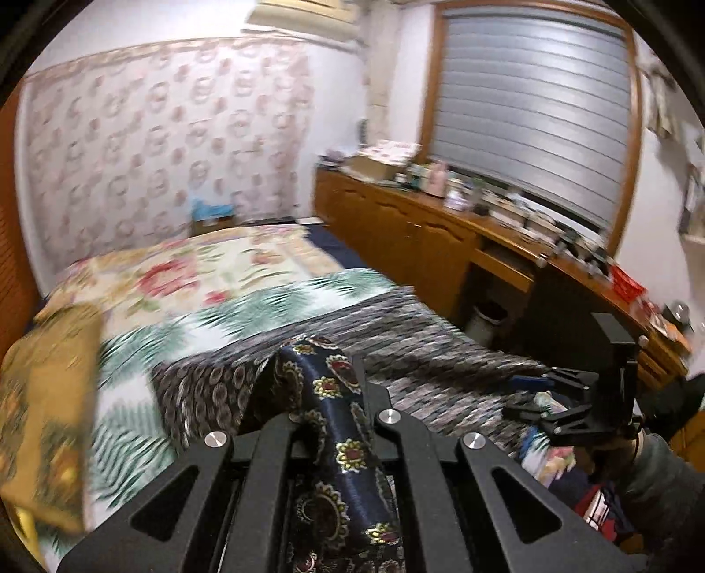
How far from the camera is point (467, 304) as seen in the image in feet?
4.943

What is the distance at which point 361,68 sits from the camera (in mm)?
1823

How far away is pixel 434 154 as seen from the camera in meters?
1.769

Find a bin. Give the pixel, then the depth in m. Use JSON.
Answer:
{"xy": [484, 315], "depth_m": 1.499}

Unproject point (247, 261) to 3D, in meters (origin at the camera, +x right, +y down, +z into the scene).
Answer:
(-0.423, -0.152, 1.122)

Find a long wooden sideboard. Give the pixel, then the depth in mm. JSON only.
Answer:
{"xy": [440, 229], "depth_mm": 1384}

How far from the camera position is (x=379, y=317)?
0.403 meters

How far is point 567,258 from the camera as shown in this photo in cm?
105.1

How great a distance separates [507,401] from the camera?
297 millimetres

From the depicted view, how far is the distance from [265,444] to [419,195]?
1.799 m

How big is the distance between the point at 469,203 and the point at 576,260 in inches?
29.23

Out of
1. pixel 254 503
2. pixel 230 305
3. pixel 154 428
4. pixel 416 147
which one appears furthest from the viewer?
pixel 416 147

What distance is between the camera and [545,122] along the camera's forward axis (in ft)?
3.333

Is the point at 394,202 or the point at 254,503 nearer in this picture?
the point at 254,503

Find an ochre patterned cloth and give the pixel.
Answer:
(44,418)

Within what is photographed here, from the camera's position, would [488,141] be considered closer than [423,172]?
Yes

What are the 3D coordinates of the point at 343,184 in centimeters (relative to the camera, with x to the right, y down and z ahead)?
(-1.5, -84.7, 195.6)

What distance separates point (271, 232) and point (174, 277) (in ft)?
2.053

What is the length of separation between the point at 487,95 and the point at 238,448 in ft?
6.728

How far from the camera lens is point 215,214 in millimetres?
1739
